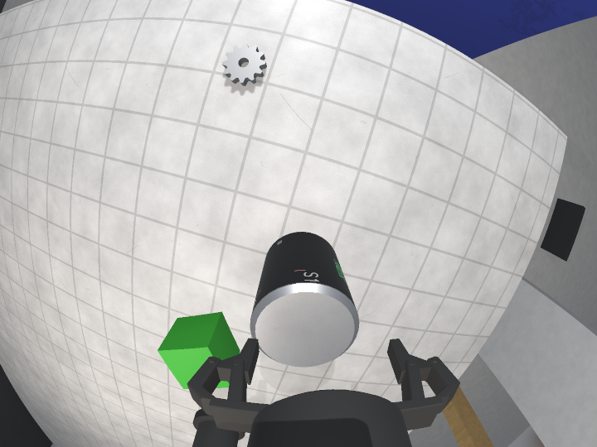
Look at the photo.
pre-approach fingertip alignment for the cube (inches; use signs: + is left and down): [+4.7, +2.2]
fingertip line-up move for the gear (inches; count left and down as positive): [+2.8, -8.3]
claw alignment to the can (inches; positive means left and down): [+0.5, -1.2]
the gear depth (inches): 8.0
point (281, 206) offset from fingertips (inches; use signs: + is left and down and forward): [+1.5, -2.8, +4.5]
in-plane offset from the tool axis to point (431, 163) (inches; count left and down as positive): [-4.4, -4.6]
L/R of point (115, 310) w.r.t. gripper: left
